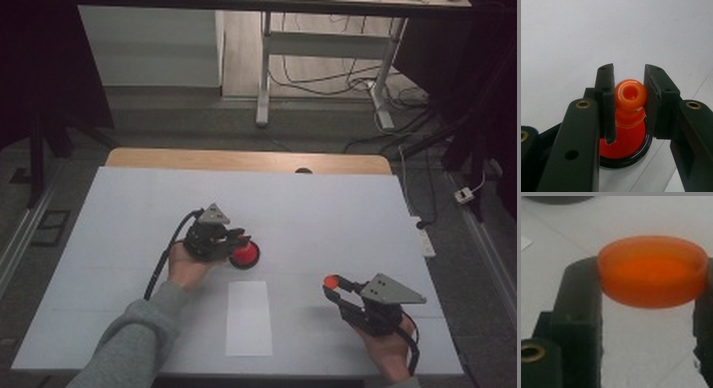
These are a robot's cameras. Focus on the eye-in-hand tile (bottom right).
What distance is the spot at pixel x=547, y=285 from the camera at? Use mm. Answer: 210 mm
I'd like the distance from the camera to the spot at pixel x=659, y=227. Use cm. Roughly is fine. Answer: 25 cm
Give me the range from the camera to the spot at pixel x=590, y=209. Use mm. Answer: 261 mm
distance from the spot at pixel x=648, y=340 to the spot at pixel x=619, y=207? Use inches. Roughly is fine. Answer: 4 in
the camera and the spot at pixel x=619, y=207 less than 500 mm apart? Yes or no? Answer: yes
